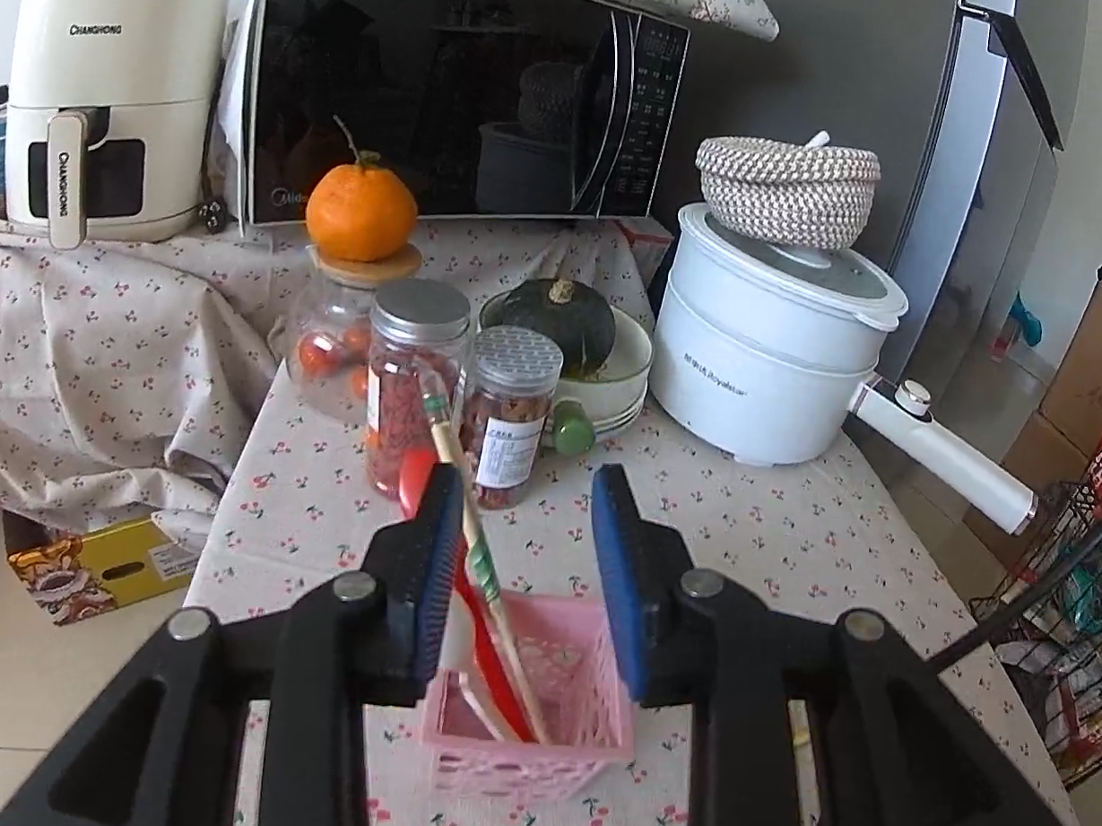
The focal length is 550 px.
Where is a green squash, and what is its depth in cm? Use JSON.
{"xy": [572, 315], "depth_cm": 43.7}
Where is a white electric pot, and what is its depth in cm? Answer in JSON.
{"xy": [766, 334], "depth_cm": 40.6}
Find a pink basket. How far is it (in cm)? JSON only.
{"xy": [561, 639], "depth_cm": 22.5}
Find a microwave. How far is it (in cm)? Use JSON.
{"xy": [512, 88], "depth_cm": 48.8}
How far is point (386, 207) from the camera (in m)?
0.374
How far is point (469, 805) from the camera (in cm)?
19.8
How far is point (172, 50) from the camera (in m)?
0.375
